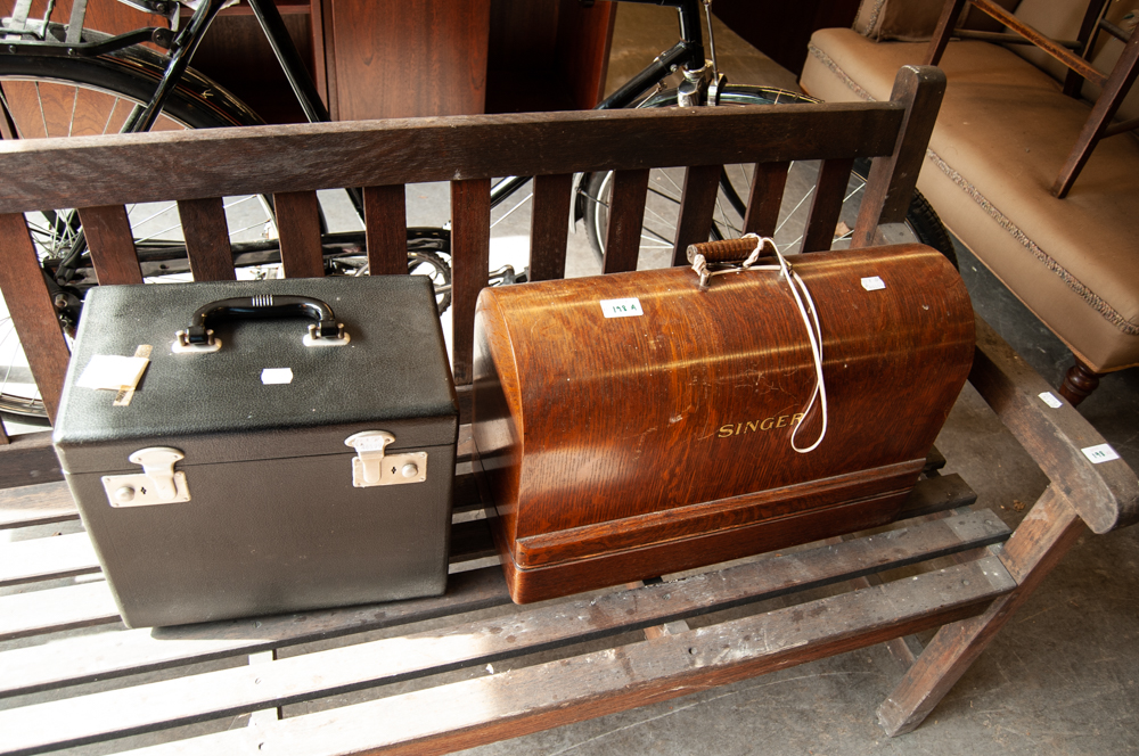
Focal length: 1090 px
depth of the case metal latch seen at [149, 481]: 83.8 centimetres
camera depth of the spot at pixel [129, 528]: 86.8 centimetres
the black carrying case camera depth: 84.7 centimetres
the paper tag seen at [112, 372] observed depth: 85.0 centimetres
